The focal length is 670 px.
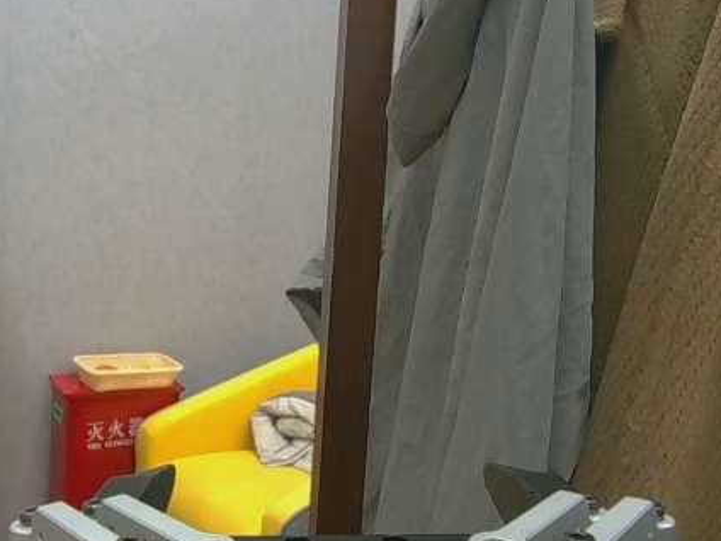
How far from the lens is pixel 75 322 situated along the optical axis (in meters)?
1.745

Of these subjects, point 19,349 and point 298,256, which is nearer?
point 19,349

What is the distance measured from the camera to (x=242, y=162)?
200.2 cm

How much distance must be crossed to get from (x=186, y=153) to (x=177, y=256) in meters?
0.291

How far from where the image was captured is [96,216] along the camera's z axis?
1761 millimetres

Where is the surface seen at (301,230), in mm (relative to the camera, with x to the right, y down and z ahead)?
(-189, -125, 2149)

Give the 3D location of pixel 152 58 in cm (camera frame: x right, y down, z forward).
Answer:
(-56.6, -57.3, 182.1)

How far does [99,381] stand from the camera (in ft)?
5.274

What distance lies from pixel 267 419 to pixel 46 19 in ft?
3.769

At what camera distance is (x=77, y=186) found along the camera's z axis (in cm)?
172.3

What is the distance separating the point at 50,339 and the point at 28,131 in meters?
0.534

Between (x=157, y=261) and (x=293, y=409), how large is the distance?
585 millimetres

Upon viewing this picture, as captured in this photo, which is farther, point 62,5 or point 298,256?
point 298,256

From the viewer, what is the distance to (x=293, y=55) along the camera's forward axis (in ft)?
6.674

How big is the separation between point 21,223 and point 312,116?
900 mm

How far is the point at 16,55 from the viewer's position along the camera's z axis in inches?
63.39

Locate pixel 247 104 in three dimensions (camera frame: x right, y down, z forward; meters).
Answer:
(-0.334, -0.485, 1.994)

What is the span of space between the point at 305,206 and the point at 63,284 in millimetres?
776

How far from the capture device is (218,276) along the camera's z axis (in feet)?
6.528

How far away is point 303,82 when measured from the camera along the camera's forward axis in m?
2.045
